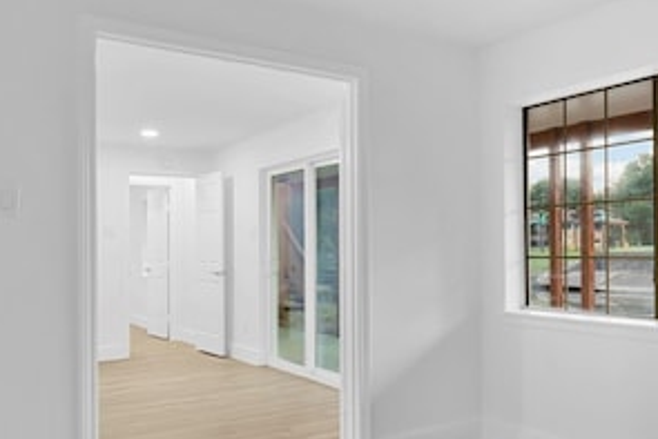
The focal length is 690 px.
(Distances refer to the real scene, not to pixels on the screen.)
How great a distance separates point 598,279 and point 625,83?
108cm

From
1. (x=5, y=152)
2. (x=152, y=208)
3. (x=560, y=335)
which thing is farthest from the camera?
(x=152, y=208)

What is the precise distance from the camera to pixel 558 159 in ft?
13.0

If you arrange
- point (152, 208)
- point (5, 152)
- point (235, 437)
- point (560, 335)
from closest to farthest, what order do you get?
point (5, 152) < point (560, 335) < point (235, 437) < point (152, 208)

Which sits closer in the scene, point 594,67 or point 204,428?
point 594,67

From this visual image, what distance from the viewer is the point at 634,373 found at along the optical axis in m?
3.22

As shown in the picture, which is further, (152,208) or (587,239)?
(152,208)

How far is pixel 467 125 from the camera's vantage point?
13.8 feet

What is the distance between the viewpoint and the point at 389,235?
3.90 m

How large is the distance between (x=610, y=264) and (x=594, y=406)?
2.55 ft

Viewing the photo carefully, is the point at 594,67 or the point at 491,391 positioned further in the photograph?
the point at 491,391

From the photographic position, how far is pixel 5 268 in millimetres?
2963

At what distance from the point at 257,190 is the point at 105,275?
6.86 ft

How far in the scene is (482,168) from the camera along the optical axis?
4.20 metres

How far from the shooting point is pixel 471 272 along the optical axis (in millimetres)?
4172

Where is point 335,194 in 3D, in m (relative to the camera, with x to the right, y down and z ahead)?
(0.09, -0.21, 6.35)

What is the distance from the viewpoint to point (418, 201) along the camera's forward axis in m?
4.00

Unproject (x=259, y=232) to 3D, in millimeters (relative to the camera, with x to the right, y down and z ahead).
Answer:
(-669, 148, 7383)

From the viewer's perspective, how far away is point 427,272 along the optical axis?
13.2 feet

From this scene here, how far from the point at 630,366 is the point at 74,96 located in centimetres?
282

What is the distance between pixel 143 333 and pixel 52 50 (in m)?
8.05

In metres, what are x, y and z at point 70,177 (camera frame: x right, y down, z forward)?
(-1.04, -0.17, 3.08)

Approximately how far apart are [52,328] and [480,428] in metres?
2.48
